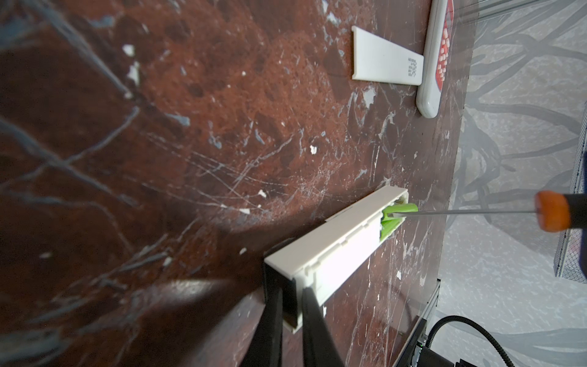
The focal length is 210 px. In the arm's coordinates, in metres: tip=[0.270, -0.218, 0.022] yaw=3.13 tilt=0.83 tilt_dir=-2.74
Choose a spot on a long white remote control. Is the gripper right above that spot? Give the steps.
Long white remote control: pixel (336, 251)
Spot straight below the gripper: (290, 301)
Gap right in the picture ≈ 0.028 m
Gap up in the picture ≈ 0.015 m
Picture right, in the arm's axes = (cos(yaw), sin(yaw)) = (cos(3.13), sin(3.13)) = (-1.000, 0.012)
Picture up, in the arm's axes = (-sin(yaw), cos(yaw)) = (-0.012, -1.000)
Move = gap right · picture right + gap up · picture up = 0.028 · (-1.000, 0.012) + 0.015 · (-0.012, -1.000) = (-0.028, -0.015) m
Goal = tip + move = (0.270, -0.218) + (-0.028, -0.015) = (0.242, -0.233) m
Distance to move = √((-0.028)² + (-0.015)²) = 0.032 m
Lined up (within 0.02 m)? 0.032 ≥ 0.02, so no
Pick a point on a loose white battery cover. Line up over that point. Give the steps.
Loose white battery cover: pixel (386, 60)
Spot straight below the gripper: (290, 301)
Gap right in the picture ≈ 0.121 m
Gap up in the picture ≈ 0.129 m
Picture right, in the arm's axes = (cos(yaw), sin(yaw)) = (cos(3.13), sin(3.13)) = (-1.000, 0.012)
Picture up, in the arm's axes = (-sin(yaw), cos(yaw)) = (-0.012, -1.000)
Move = gap right · picture right + gap up · picture up = 0.121 · (-1.000, 0.012) + 0.129 · (-0.012, -1.000) = (-0.123, -0.128) m
Goal = tip + move = (0.270, -0.218) + (-0.123, -0.128) = (0.147, -0.346) m
Distance to move = √((-0.123)² + (-0.128)²) = 0.178 m
Lined up to begin with (within 0.02 m)? 0.178 ≥ 0.02, so no
